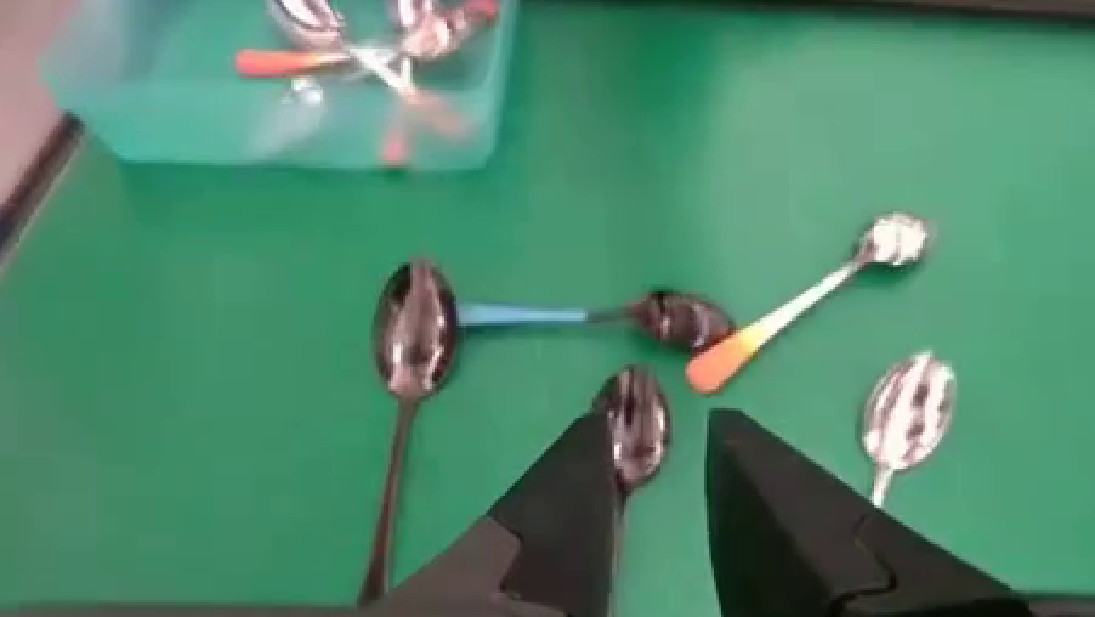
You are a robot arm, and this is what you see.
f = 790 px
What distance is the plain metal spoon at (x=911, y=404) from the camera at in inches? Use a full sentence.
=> The range from the camera to the plain metal spoon at (x=911, y=404) is 14.1 in.
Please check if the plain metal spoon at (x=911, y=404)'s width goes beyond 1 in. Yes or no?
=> yes
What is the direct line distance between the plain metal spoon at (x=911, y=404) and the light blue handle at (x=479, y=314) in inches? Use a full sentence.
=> The plain metal spoon at (x=911, y=404) and the light blue handle at (x=479, y=314) sit about 8.4 in from each other.
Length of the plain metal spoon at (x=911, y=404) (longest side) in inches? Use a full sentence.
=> A ruler laid along the plain metal spoon at (x=911, y=404) would read about 2.2 in.
